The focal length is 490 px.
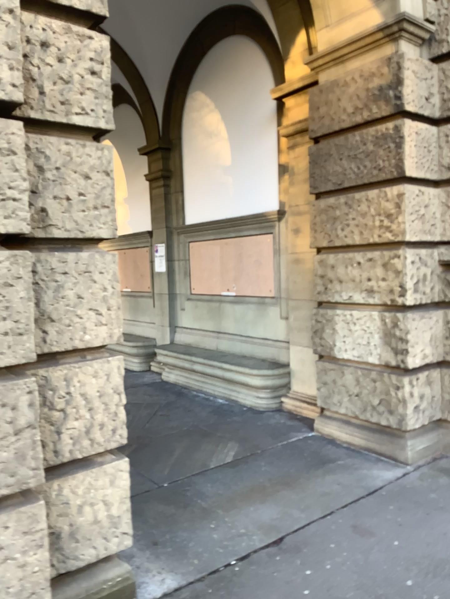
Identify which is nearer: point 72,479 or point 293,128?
point 72,479

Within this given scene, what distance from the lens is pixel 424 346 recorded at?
3.87 metres

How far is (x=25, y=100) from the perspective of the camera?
2.09 metres

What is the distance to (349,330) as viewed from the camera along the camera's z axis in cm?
436

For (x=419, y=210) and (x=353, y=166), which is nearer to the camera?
(x=419, y=210)

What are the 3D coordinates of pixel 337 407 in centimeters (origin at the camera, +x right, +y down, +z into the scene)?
(105, 106, 455)

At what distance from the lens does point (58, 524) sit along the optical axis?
2.23 metres

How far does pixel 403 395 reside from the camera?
3.96m

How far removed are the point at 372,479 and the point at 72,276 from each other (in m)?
2.76

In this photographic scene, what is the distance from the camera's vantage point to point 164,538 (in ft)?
9.72

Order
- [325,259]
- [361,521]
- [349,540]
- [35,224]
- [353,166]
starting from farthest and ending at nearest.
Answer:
[325,259] > [353,166] > [361,521] > [349,540] > [35,224]

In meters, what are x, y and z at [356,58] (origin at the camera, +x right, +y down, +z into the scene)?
(1.12, -2.00, 4.16)

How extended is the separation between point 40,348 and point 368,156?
3.13 metres

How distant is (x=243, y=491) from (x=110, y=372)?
5.69 feet

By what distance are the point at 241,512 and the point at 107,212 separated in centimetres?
218

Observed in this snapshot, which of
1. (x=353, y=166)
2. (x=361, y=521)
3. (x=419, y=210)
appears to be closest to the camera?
(x=361, y=521)

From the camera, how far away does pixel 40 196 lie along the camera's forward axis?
6.95ft

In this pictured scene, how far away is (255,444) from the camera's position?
4387 mm

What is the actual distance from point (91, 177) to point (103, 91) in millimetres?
413

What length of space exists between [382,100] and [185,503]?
3.44 metres

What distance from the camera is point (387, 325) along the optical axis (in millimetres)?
4039

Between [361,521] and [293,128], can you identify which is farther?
[293,128]

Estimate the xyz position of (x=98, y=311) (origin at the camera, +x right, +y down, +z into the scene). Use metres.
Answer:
(-0.59, 0.09, 2.30)
